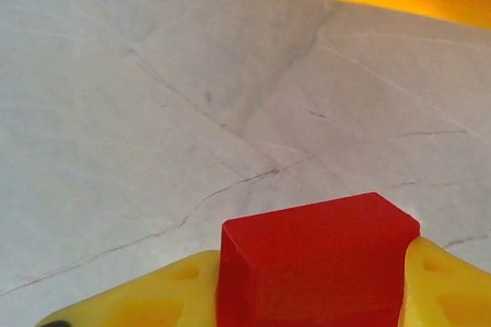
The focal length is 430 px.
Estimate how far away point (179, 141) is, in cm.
13.7
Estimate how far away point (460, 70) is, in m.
0.130
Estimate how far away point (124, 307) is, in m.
0.067
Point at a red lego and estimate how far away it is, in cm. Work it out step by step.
Pixel: (310, 290)
Edge pixels: (219, 282), (402, 282)
Size in pixels = 402 - 219 = 183 px
Real size ≈ 3.3 cm
Depth = focal length × real size / size in pixels = 430 × 3.3 / 183 = 7.8 cm
